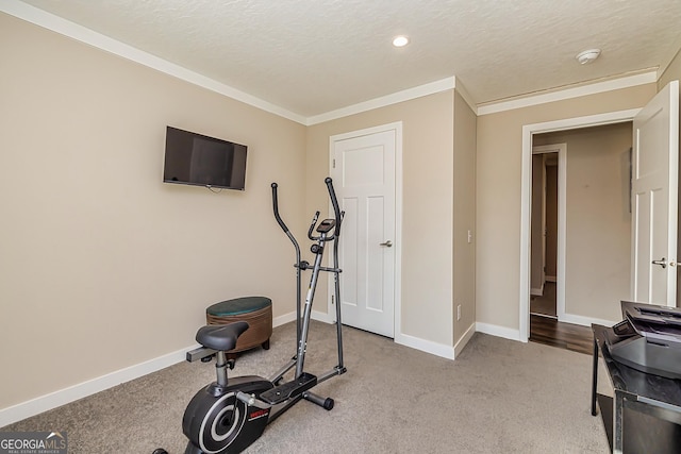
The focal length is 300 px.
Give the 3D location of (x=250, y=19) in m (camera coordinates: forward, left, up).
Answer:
(1.87, 0.55, 1.27)

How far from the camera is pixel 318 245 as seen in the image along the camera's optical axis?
2.06 m

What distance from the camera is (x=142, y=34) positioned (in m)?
2.05

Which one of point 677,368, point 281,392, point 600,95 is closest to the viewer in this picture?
point 677,368

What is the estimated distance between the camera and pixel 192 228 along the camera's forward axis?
261 centimetres

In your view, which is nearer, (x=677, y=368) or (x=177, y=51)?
(x=677, y=368)

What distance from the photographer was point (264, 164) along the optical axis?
127 inches

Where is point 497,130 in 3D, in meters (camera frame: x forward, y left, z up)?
(3.17, -1.63, 1.01)

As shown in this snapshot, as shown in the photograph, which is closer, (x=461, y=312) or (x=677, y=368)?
(x=677, y=368)

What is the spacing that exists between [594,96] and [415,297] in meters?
2.39

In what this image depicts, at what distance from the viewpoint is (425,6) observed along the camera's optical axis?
174cm

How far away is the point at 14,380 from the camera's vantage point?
5.81 feet

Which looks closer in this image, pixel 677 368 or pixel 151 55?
pixel 677 368

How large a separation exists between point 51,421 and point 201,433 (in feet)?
3.70

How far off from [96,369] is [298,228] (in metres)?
2.19

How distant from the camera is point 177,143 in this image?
2.33 m

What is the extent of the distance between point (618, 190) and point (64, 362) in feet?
16.9

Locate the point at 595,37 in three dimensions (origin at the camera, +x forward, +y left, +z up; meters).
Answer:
(2.02, -1.69, 1.25)

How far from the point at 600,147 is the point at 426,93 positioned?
2270mm

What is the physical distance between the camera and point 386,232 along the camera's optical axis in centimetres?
312

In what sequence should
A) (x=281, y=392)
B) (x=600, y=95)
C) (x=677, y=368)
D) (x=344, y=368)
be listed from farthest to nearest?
(x=600, y=95) > (x=344, y=368) > (x=281, y=392) > (x=677, y=368)

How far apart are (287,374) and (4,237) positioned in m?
1.95

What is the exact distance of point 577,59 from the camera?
2.28 m
